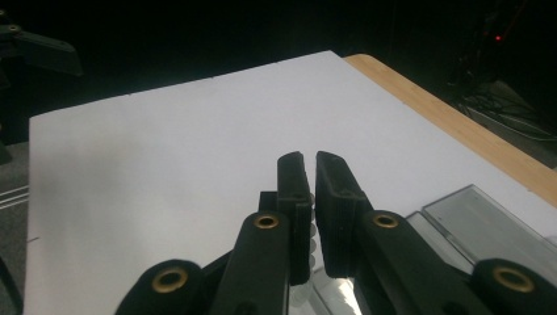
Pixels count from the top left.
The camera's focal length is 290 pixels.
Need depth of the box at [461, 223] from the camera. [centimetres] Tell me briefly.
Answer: From the lens, the box at [461, 223] is about 30.2 centimetres away.
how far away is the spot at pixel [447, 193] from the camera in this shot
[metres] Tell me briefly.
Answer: The distance from the camera to the spot at pixel [447, 193] is 0.335 metres.
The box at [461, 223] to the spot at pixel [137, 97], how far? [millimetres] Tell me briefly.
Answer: The Euclidean distance from the box at [461, 223] to the spot at pixel [137, 97] measures 456 millimetres.
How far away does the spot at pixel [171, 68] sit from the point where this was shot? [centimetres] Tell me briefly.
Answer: From where the picture was taken, the spot at pixel [171, 68] is about 91.6 centimetres away.
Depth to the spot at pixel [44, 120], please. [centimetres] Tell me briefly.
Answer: Relative to the camera, the spot at pixel [44, 120] sits at a depth of 37.9 centimetres.
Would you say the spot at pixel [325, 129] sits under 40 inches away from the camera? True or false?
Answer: True
